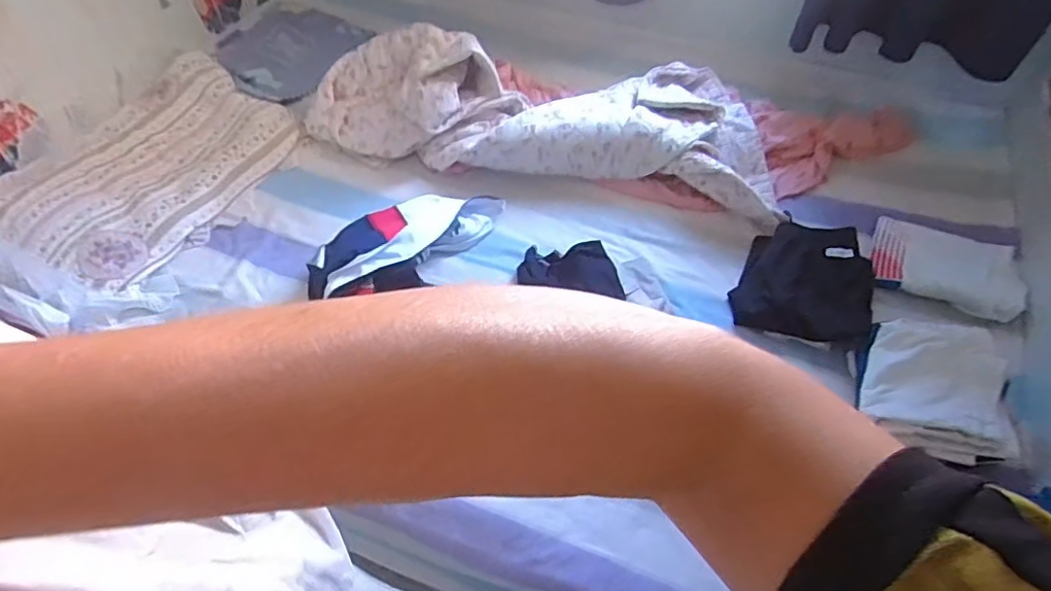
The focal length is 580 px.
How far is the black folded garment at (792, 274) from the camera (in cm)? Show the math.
Endpoints: (728, 293), (873, 293)
Actual size ≈ 29.7 cm
Size in pixels = 873 - 728 = 145 px
Distance from the camera = focal length * actual size / size in pixels = 580 * 29.7 / 145 = 118.8 cm
